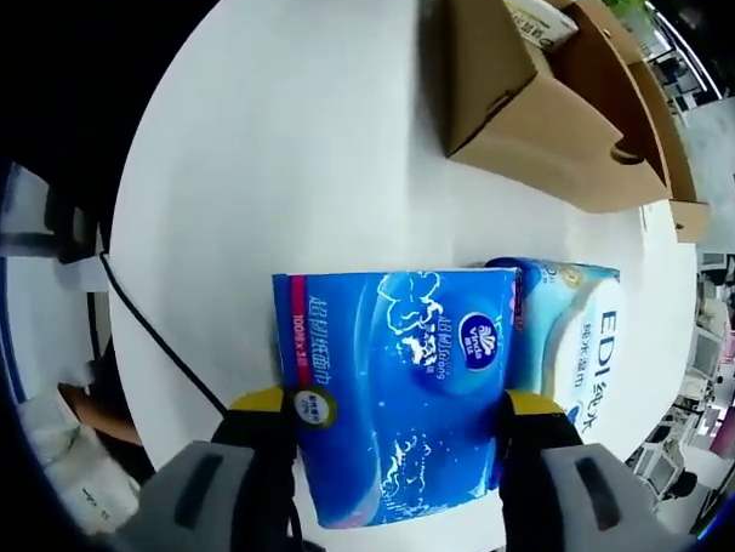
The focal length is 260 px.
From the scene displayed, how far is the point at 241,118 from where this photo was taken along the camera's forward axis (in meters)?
0.13

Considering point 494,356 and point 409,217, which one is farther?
point 409,217

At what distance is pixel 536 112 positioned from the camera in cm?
7.7

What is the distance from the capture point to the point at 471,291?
8.1 centimetres

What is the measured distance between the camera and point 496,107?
86 millimetres

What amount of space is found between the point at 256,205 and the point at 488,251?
14.6cm

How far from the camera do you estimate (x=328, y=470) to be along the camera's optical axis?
8.0 centimetres

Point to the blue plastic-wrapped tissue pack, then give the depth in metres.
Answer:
(392, 394), 0.078 metres

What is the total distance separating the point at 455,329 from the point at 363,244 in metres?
0.08

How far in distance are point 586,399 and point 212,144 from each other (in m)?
0.27

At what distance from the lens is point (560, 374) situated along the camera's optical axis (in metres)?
0.09

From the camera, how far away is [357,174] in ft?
0.47

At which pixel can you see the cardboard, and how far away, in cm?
[550,104], 6.9 cm

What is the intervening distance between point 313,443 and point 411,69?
0.779ft

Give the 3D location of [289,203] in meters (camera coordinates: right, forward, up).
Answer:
(-0.045, 0.139, 0.042)

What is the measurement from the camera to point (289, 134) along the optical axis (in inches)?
5.44

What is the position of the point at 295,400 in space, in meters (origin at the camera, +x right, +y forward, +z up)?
(-0.027, 0.082, -0.045)

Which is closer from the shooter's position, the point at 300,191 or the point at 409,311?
the point at 409,311
